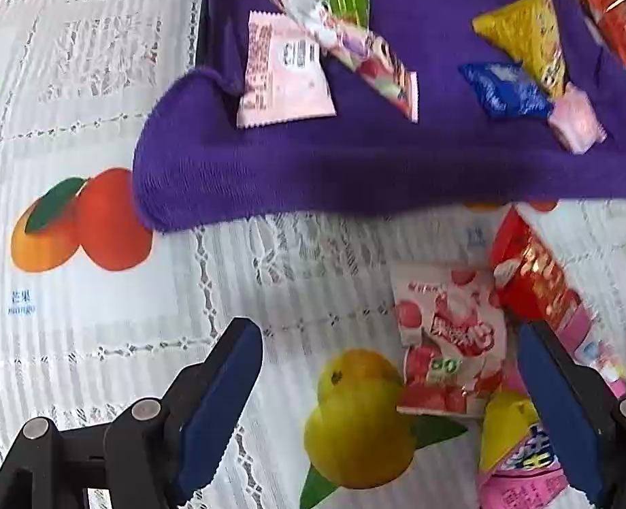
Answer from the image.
* **the red packet at x=533, y=267 compared to the yellow triangle at x=529, y=33, nearer:** The red packet
* **the purple towel at x=328, y=165 or the pink-yellow packet at x=516, y=471 in front:** The pink-yellow packet
* **the pale pink packet at x=281, y=70 range from camera:** 214 mm
* **camera depth of the strawberry candy bag at x=448, y=335:** 182 mm
* **the point at x=366, y=463 depth estimate:** 170 mm
* **closer to viewer the point at x=426, y=6 vs the point at x=456, y=151:** The point at x=456, y=151
* **depth of the point at x=548, y=401:** 83 mm
